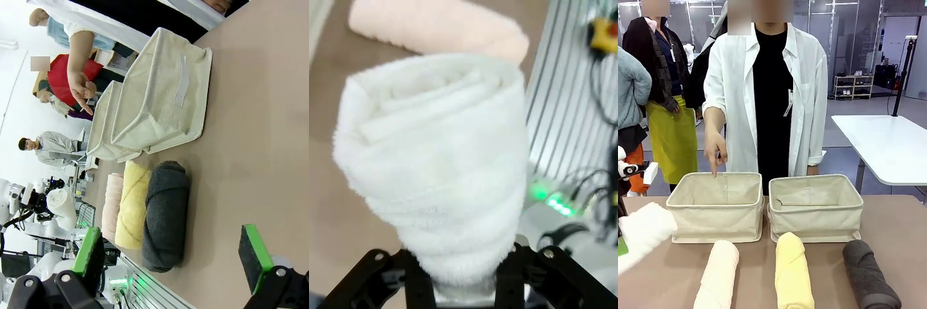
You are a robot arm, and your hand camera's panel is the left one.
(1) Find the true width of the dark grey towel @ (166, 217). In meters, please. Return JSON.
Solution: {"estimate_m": 0.080}
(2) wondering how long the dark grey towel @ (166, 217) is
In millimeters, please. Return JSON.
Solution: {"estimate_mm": 221}
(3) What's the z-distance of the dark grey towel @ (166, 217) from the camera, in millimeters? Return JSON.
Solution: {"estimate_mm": 447}
